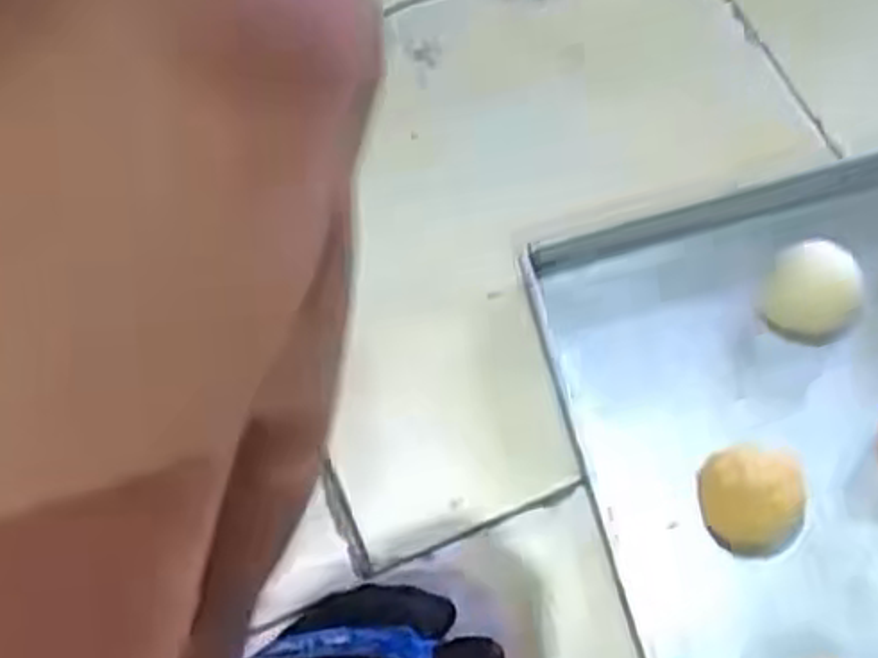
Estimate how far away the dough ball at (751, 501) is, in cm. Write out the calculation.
Opposite edges: (750, 444), (750, 558)
Real size ≈ 6.6 cm
Size in the image = 558 - 444 = 114 px
Focal length ≈ 1130 px
Distance = focal length · real size / size in the image = 1130 · 6.6 / 114 = 65.4 cm
